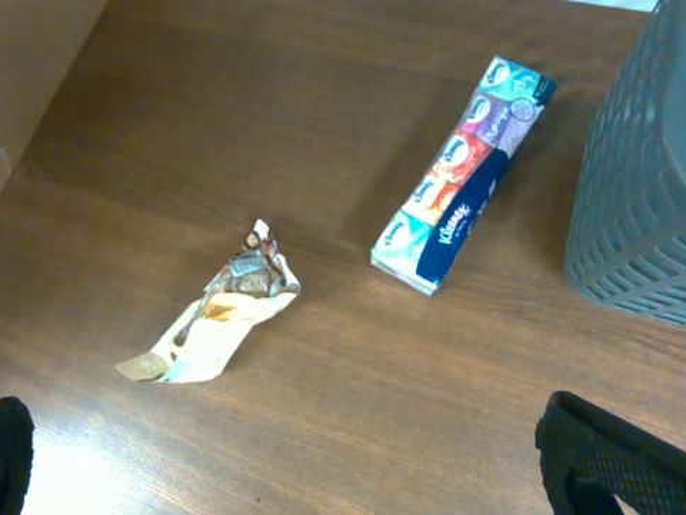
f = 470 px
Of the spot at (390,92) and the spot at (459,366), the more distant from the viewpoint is the spot at (390,92).
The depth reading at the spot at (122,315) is 0.51m.
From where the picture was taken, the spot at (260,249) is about 0.49m away.
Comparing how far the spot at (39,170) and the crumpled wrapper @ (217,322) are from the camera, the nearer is the crumpled wrapper @ (217,322).
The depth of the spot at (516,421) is 0.46m.
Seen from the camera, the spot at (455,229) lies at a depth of 0.46m.
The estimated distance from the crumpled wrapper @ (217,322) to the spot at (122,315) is 0.15m.
